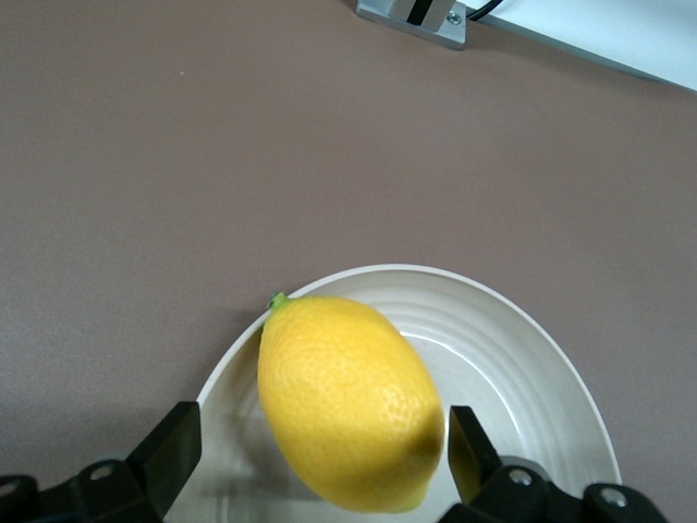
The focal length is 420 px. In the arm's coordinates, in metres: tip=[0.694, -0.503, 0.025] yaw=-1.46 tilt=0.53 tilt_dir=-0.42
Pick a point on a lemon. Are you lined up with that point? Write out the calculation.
Lemon: pixel (352, 405)
Spot straight below the gripper: (325, 425)
Offset right in the picture ≈ 0.000 m
Offset up in the picture ≈ 0.005 m
Picture right, in the arm's axes = (cos(yaw), sin(yaw)) = (cos(-1.46), sin(-1.46)) = (0.111, -0.994)
Picture up, in the arm's axes = (-sin(yaw), cos(yaw)) = (0.994, 0.111)
Move = offset right × picture right + offset up × picture up = 0.000 × (0.111, -0.994) + 0.005 × (0.994, 0.111) = (0.005, 0.001) m
Target = tip + move = (0.694, -0.503) + (0.005, 0.001) = (0.699, -0.502) m
Length of the move = √(0.005² + 0.001²) = 0.005 m
Lined up (within 0.02 m)? 0.005 < 0.02, so yes
